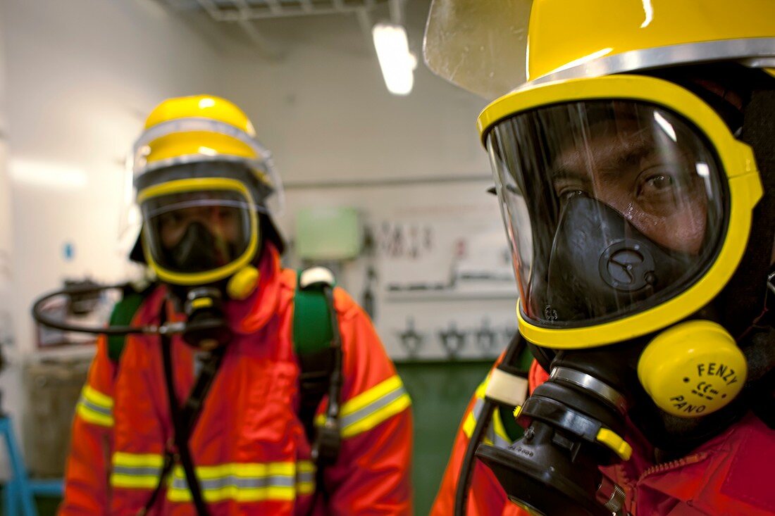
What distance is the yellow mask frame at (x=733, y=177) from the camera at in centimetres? 55.5 cm.
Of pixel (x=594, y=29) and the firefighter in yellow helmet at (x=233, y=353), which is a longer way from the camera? It's the firefighter in yellow helmet at (x=233, y=353).
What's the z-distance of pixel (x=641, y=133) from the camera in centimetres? 58.3 cm.
